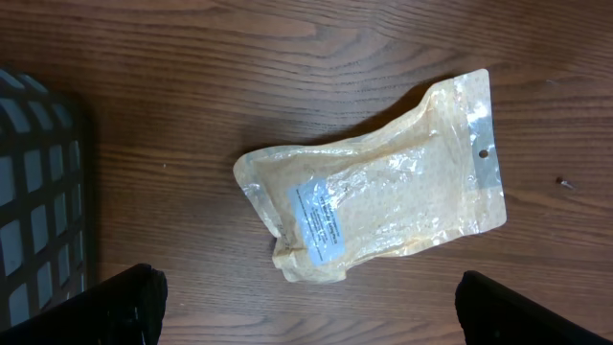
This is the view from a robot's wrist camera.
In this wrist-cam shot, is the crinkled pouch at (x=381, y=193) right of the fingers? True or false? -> True
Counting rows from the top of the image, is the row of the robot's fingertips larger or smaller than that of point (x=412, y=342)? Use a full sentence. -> The row number is smaller for the robot's fingertips.
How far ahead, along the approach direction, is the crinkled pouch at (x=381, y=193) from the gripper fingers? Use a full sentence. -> The gripper's remaining advance to be level with the crinkled pouch at (x=381, y=193) is 16.2 centimeters.
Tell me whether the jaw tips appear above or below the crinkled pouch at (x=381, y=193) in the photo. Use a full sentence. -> The jaw tips appear below the crinkled pouch at (x=381, y=193) in the photo.
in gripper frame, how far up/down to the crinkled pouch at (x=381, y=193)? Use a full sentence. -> The gripper's vertical error to the crinkled pouch at (x=381, y=193), expressed in its own frame, is 6.1 centimeters down.
